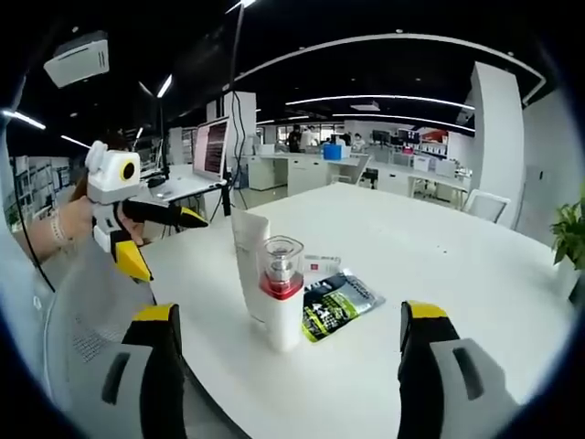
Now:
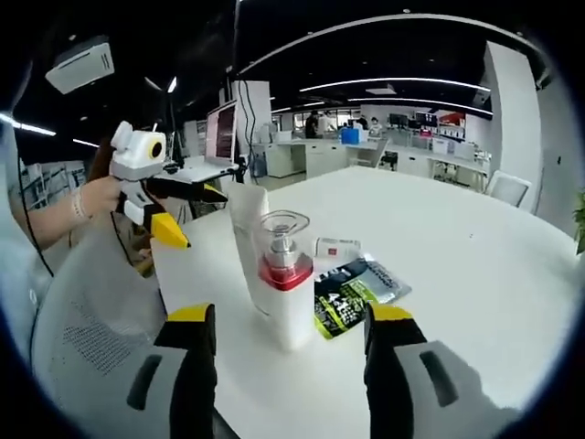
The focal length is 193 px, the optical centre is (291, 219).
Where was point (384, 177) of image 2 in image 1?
[365, 196]
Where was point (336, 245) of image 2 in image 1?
[318, 261]
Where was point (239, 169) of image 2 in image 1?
[226, 184]
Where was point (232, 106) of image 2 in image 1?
[224, 122]
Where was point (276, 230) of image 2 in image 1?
[276, 252]
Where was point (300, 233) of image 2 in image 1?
[295, 256]
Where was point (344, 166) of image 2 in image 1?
[326, 183]
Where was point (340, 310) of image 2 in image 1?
[323, 318]
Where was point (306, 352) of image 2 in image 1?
[295, 353]
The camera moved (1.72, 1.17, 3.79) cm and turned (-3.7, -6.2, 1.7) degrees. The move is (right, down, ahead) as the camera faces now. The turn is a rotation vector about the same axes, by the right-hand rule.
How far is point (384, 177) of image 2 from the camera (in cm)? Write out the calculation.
Same point in image 1: (365, 196)
Lens distortion: too large to triangulate
Estimated depth ≈ 85.4 cm
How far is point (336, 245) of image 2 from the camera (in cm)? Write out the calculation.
Same point in image 1: (318, 261)
Lens distortion: small
With the camera's turn undone = (318, 261) rotated by (3.7, 6.2, -1.7) degrees = (340, 248)
Shift in x = 340 − 336 = 4 px, too small to triangulate
Estimated depth ≈ 34.4 cm
